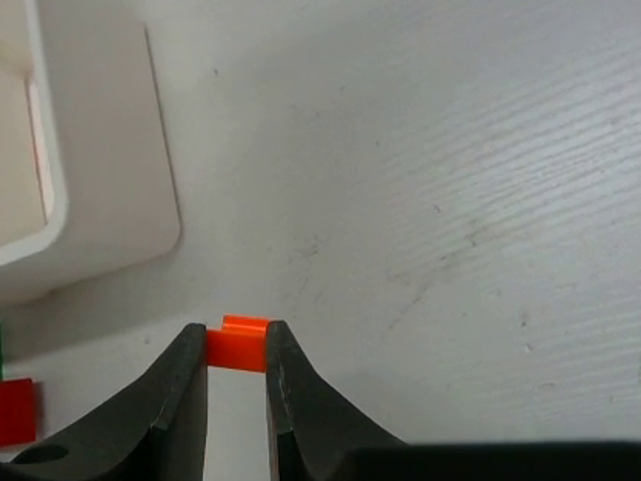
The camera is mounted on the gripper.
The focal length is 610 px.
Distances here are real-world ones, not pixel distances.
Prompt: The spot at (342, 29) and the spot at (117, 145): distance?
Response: 10.8 centimetres

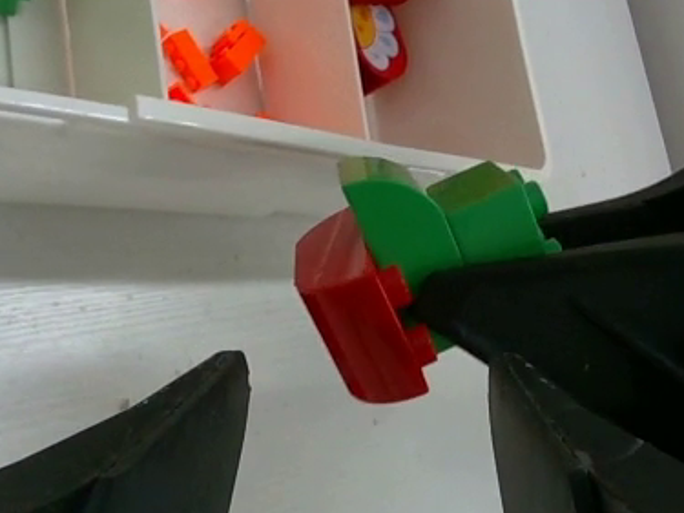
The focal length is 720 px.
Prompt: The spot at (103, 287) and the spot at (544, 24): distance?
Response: 42.0 centimetres

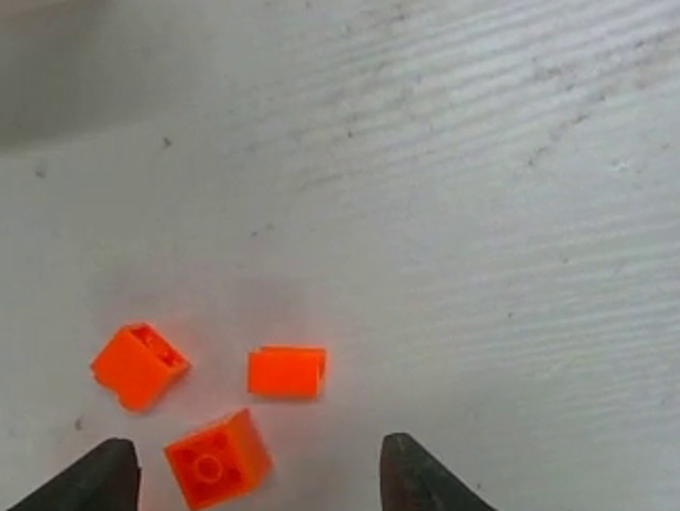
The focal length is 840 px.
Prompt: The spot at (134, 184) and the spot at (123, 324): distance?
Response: 3.4 centimetres

